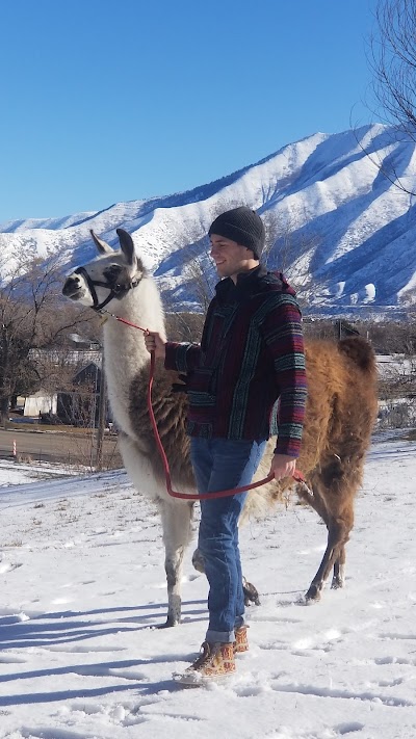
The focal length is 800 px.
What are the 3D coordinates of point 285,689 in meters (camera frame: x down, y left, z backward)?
(1.34, -0.33, -3.36)

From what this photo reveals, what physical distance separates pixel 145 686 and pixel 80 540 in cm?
527

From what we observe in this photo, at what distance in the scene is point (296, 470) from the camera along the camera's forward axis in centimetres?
461

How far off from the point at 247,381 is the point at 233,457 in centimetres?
34

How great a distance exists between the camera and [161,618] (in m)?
4.91

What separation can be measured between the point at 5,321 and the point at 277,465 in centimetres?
4814

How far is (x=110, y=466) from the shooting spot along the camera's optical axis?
23.5 m

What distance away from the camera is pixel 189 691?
133 inches

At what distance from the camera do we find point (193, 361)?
13.6ft

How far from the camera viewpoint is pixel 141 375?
496 cm

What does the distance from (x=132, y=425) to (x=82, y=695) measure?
5.92 ft

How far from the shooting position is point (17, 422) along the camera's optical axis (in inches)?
1973

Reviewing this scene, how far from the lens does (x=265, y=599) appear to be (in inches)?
203

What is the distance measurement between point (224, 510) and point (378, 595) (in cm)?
191

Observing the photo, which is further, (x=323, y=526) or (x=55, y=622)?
(x=323, y=526)

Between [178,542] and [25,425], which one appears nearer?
[178,542]

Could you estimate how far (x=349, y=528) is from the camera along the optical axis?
18.6ft

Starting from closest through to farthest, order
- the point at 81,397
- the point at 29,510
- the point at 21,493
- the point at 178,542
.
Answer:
the point at 178,542
the point at 29,510
the point at 21,493
the point at 81,397

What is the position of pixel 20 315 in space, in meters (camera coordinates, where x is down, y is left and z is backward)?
(-3.36, 11.66, -49.72)

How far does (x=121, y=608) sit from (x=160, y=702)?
6.60 ft

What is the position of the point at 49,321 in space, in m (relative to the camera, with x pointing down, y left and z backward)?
(-2.93, 9.73, -49.12)

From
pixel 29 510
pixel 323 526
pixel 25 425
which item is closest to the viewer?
pixel 323 526

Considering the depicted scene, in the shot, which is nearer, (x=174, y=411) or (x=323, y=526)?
(x=174, y=411)
